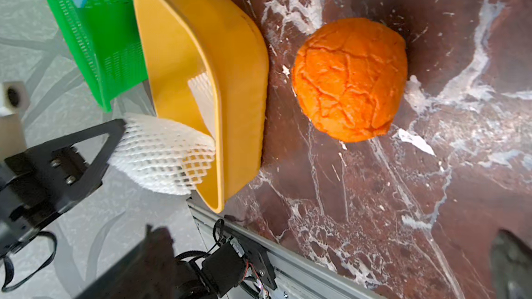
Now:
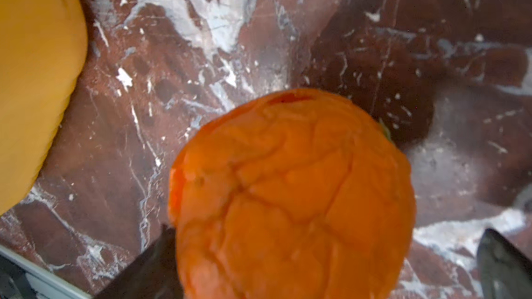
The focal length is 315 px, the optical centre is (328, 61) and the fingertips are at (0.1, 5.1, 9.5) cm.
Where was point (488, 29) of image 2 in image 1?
out of view
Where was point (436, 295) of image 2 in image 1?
[473, 145]
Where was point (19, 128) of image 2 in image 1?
[247, 104]
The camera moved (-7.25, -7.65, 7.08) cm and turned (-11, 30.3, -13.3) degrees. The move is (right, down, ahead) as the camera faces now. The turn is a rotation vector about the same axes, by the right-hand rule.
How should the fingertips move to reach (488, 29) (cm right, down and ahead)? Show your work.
In image 1: out of view, so can't triangulate
Depth by eye ~ 8.8 cm
Right of the camera = (x - centre x) * depth / focal length = (488 - 328) * 8.8 / 315 = 4.5 cm
Down from the camera = (y - centre y) * depth / focal length = (29 - 61) * 8.8 / 315 = -0.9 cm
From the fingertips = (right, down, depth) - fingertips = (4.5, -0.9, 8.8) - (0.1, 5.1, 9.5) = (4.4, -6.0, -0.7) cm
Between the fingers? no
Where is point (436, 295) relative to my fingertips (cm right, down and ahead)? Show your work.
In image 1: (473, 145)
Lens distortion: small
Corrected for the turn = (473, 145) rotated by (11, -30.3, 13.3) degrees = (283, 87)
Shift in y = 87 - 295 = -208 px
Pixels from centre = 87 - 61 = 26 px
Depth = (focal length * move down - pixels from centre * move ahead) / shift = (315 * (-7.65) - 26 * 7.08) / (-208) = (-2409.75 - 184.08) / (-208) = -2593.83 / (-208) = 12.5 cm
Right of the camera ~ 4.3 cm
Down from the camera ~ 8.7 cm
From the fingertips = (right, down, depth) - fingertips = (4.3, 8.7, 12.5) - (0.1, 5.1, 9.5) = (4.2, 3.6, 3.0) cm
Between the fingers? no
